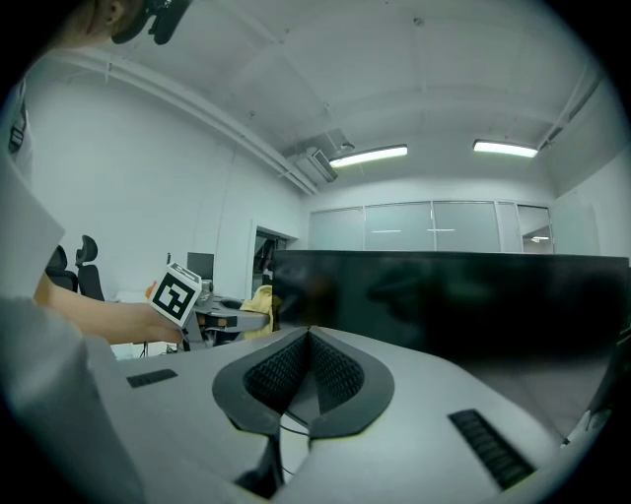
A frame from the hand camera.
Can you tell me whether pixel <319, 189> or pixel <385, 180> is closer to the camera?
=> pixel <385, 180>
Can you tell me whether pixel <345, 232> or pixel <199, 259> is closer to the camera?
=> pixel <199, 259>
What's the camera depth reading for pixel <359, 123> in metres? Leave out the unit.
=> 2.05
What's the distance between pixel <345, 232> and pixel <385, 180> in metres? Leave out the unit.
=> 1.25
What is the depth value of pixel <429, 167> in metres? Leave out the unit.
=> 2.05
